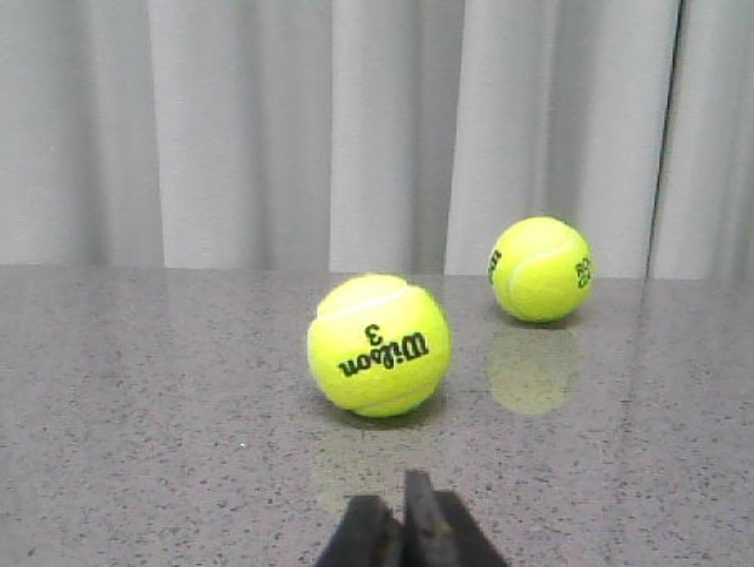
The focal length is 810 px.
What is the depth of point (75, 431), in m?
0.384
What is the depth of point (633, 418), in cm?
39.6
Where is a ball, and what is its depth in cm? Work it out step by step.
Position in the image: (377, 336)
Endpoints: (308, 345), (449, 345)
Size in pixels = 449 - 308 = 141 px
True size ~ 6.6 cm
Depth = focal length * true size / size in pixels = 810 * 6.6 / 141 = 37.9 cm
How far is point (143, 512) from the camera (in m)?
0.315
